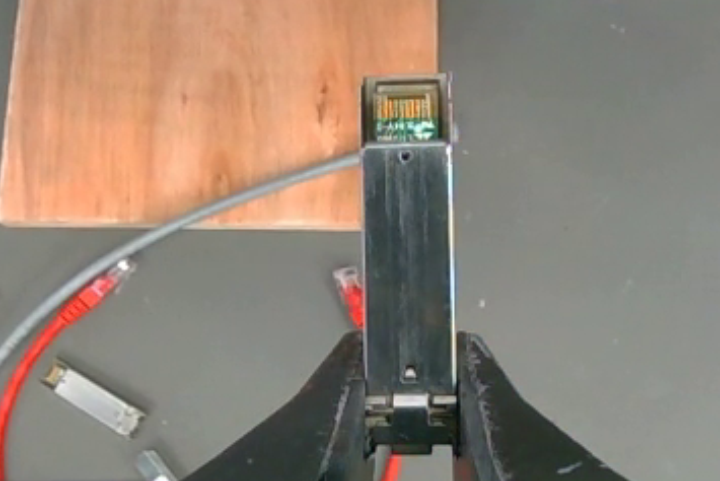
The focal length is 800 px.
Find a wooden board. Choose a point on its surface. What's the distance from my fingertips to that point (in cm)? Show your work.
Where the fingertips would meet: pixel (412, 351), depth: about 14.9 cm
Wooden board: pixel (197, 53), depth: about 41.2 cm
Forward = object depth - fingertip depth = 41.2 - 14.9 = 26.3 cm
Right of the fingertips: about -11.0 cm
Down from the fingertips: about -12.1 cm
Total distance = sqrt(forward^2 + right^2 + down^2) = sqrt(26.3^2 + (-11.0)^2 + (-12.1)^2) = 31.0 cm
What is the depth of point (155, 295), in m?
0.401
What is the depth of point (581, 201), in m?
0.415
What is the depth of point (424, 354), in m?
0.121
